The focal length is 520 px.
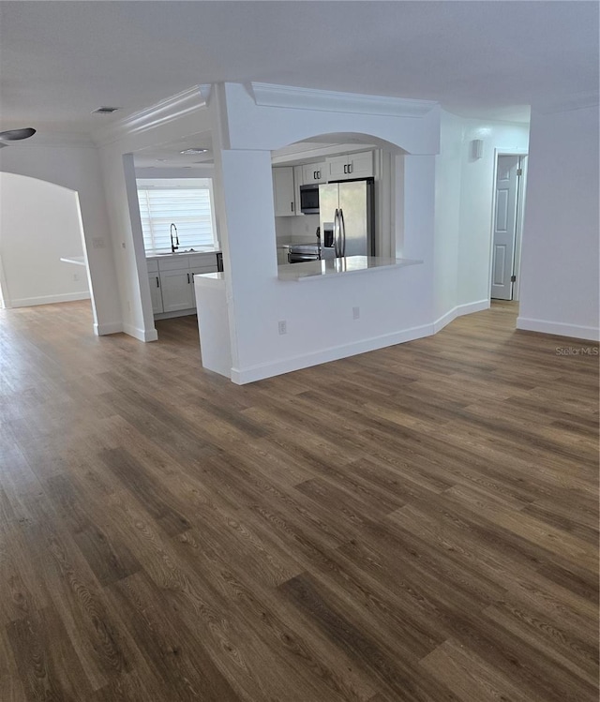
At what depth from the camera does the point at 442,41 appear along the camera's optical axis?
3043 millimetres

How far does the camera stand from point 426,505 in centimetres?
261

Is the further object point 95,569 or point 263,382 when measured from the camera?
point 263,382

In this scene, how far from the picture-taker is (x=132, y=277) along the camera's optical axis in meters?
6.21

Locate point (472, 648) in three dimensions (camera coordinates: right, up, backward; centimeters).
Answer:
(59, -102, -176)

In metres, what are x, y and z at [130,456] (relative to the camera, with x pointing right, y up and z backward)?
(-1.08, -0.68, -3.29)

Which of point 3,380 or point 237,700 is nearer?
point 237,700

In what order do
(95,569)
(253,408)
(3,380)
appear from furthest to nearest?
(3,380), (253,408), (95,569)

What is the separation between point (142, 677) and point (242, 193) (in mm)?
3388

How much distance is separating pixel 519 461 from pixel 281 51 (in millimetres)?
2808

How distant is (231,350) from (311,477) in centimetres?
193

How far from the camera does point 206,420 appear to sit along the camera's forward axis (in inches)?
150

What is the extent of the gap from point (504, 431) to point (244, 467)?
5.64ft

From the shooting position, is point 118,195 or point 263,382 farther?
point 118,195

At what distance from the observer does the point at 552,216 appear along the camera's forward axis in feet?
17.9

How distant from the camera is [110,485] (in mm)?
2963

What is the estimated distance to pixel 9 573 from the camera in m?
2.24

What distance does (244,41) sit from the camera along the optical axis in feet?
9.45

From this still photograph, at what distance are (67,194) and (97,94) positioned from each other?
233 inches

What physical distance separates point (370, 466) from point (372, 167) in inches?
182

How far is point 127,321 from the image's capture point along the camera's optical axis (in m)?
6.67

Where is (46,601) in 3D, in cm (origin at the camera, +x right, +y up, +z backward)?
(-102, -101, -207)

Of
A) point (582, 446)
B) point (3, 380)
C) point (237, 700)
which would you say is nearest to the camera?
point (237, 700)
